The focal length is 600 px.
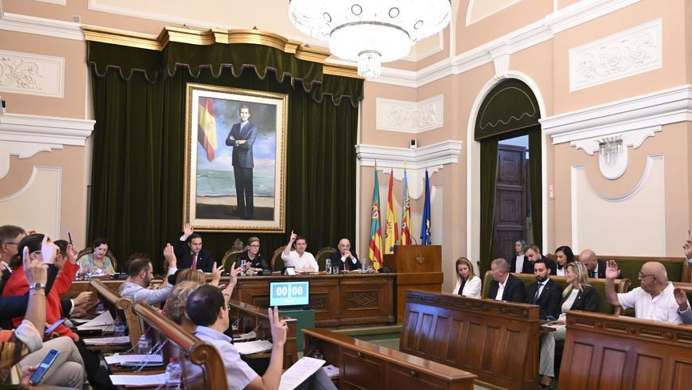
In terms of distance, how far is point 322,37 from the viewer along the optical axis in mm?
6876

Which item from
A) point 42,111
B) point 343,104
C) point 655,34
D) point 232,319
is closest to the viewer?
point 232,319

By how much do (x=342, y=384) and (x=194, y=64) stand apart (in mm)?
7284

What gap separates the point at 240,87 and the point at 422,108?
11.3 ft

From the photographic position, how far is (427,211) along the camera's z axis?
1079 centimetres

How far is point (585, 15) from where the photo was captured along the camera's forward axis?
799cm

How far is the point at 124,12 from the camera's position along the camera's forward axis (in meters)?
9.69

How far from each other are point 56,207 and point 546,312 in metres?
7.07

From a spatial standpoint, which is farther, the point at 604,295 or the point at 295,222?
the point at 295,222

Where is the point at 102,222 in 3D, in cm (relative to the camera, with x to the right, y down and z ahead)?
(-369, 42, 931)

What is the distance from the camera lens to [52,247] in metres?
3.26

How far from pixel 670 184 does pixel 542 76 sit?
266 centimetres

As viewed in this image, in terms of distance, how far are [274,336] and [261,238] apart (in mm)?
7836

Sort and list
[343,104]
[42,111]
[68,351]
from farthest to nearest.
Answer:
[343,104] > [42,111] > [68,351]

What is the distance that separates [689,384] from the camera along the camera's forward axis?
3.57 metres

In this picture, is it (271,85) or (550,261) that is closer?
(550,261)

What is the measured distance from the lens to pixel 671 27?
6.92 m

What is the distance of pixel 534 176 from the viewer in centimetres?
894

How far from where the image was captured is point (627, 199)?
7323 millimetres

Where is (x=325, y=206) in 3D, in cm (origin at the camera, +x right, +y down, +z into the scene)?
(-37, 21, 1086)

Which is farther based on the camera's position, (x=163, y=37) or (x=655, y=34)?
(x=163, y=37)

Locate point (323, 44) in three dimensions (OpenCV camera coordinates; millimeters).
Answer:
(-394, -2694, 10968)

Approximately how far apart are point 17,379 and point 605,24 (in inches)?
297
